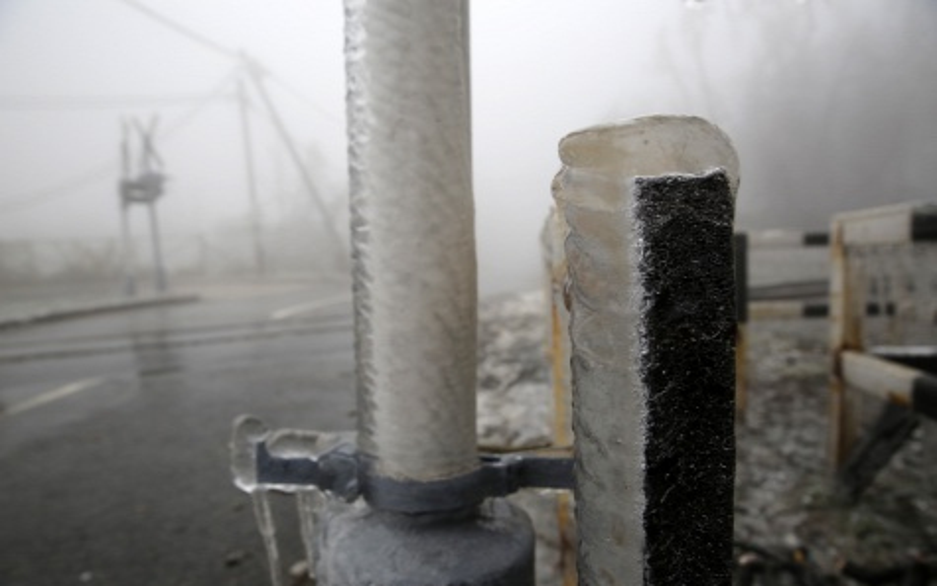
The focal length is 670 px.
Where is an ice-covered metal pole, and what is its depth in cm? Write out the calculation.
Location: (649, 350)
Edge pixels: (646, 121), (657, 583)
Apparent size = sqrt((657 - 646)**2 + (583 - 121)**2) = 462 px
True size ~ 32.9 cm
Distance = focal length * true size / apparent size = 670 * 32.9 / 462 = 47.7 cm
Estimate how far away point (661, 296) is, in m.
0.460
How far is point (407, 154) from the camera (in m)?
0.679
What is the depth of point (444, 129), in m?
0.690
